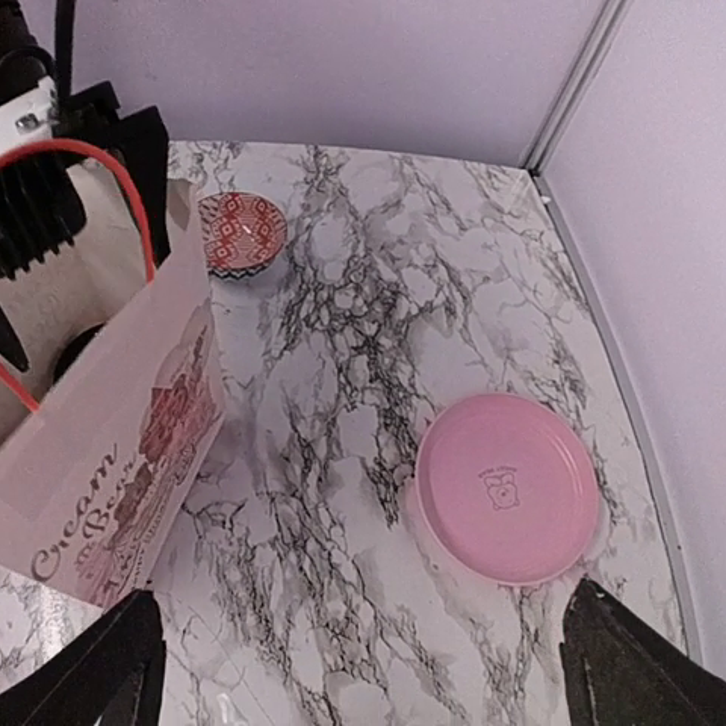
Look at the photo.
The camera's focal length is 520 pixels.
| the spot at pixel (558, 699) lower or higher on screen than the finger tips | Lower. |
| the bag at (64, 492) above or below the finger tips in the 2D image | Above. |
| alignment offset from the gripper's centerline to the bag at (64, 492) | Left by 14 centimeters, down by 6 centimeters. |
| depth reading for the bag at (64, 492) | 21 centimeters. |
